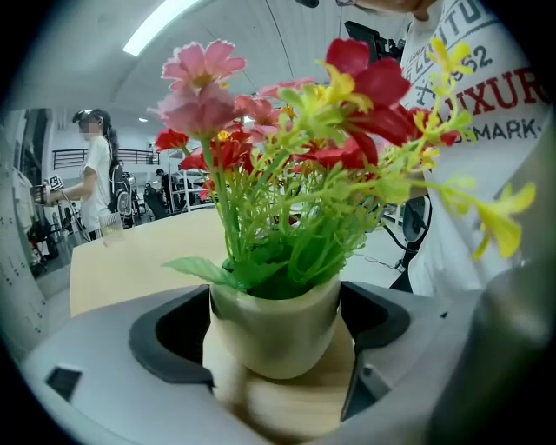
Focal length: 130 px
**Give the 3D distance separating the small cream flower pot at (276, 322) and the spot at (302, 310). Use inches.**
~0.8 in

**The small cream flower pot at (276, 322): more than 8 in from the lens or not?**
nope

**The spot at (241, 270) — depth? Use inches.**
~3.9 in

